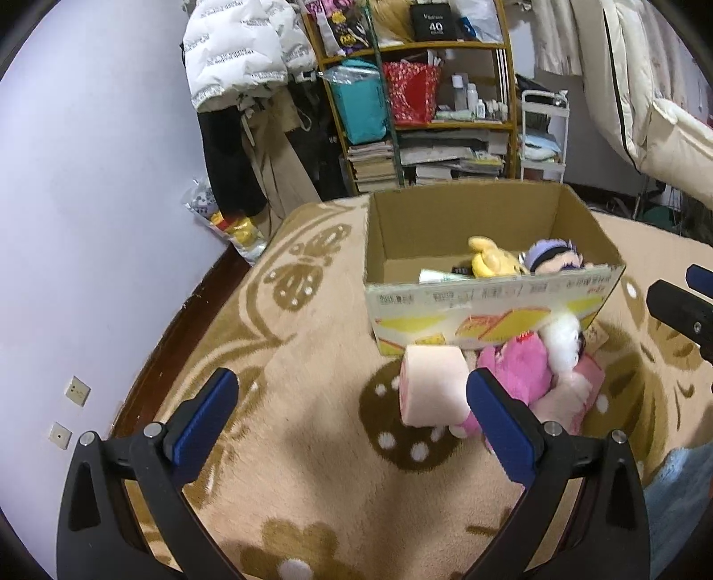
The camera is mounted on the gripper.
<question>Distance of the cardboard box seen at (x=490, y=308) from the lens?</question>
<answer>20.2 cm.</answer>
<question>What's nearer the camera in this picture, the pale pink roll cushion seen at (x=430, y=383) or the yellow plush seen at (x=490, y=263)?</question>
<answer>The pale pink roll cushion.</answer>
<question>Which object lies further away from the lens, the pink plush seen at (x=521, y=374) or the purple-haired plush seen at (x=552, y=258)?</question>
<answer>The purple-haired plush.</answer>
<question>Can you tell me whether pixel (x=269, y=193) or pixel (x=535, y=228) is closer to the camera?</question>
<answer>Pixel (x=535, y=228).</answer>
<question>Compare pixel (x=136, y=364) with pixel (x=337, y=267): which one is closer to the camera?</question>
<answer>Pixel (x=337, y=267).</answer>
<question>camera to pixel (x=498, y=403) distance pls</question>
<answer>7.9 cm.</answer>
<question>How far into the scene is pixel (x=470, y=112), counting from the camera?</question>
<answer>80.8 cm.</answer>
